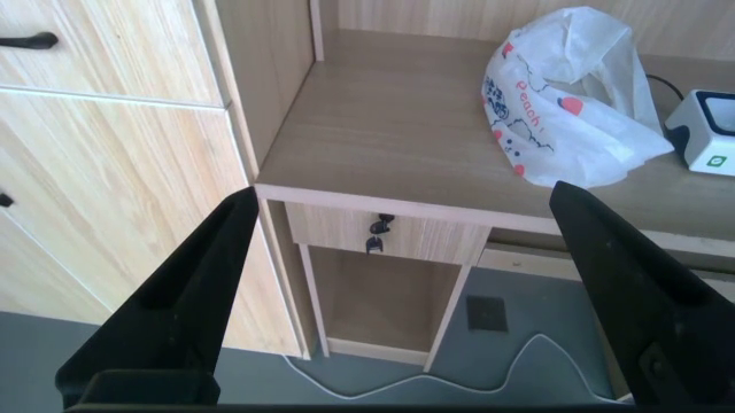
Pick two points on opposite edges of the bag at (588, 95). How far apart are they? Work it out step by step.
Physical size ≈ 25.1 cm
Edges: (491, 129), (644, 76)
Apparent size = √((644 − 491)² + (129 − 76)²) = 162 px
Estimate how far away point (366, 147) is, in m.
0.54
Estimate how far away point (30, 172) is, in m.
0.55
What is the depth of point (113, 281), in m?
0.80
